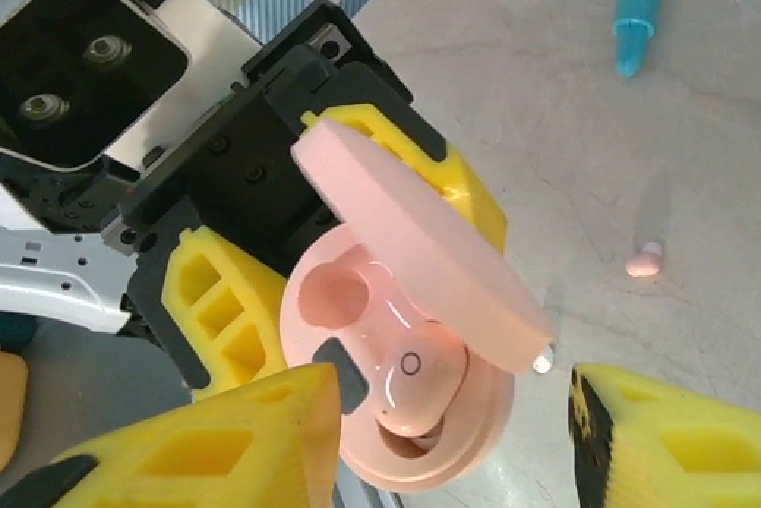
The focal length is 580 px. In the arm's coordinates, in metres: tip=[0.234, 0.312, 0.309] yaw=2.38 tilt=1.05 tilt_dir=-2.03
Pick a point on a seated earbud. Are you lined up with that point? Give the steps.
Seated earbud: at (413, 379)
Where the gripper would land, going straight down: (483, 402)
Gap right in the image ≈ -0.013 m
Gap up in the image ≈ 0.004 m
Image right, in the arm's axes = (cos(yaw), sin(yaw)) = (cos(2.38), sin(2.38)) = (-0.724, 0.690)
Image up, in the arm's axes = (-sin(yaw), cos(yaw)) = (-0.690, -0.724)
Move = gap right × image right + gap up × image up = -0.013 × (-0.724, 0.690) + 0.004 × (-0.690, -0.724) = (0.007, -0.012) m
New position = tip + move = (0.234, 0.312) + (0.007, -0.012) = (0.241, 0.300) m
Length of the move = √(0.007² + (-0.012)²) = 0.014 m
Lined up (within 0.02 m)? 0.014 < 0.02, so yes
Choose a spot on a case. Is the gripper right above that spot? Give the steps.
Case: at (422, 262)
Where the gripper would land, going straight down: (483, 402)
Gap right in the image ≈ 0.004 m
Gap up in the image ≈ 0.015 m
Image right, in the arm's axes = (cos(yaw), sin(yaw)) = (cos(2.38), sin(2.38)) = (-0.724, 0.690)
Image up, in the arm's axes = (-sin(yaw), cos(yaw)) = (-0.690, -0.724)
Move = gap right × image right + gap up × image up = 0.004 × (-0.724, 0.690) + 0.015 × (-0.690, -0.724) = (-0.013, -0.008) m
New position = tip + move = (0.234, 0.312) + (-0.013, -0.008) = (0.221, 0.304) m
Length of the move = √((-0.013)² + (-0.008)²) = 0.015 m
Lined up (within 0.02 m)? 0.015 < 0.02, so yes
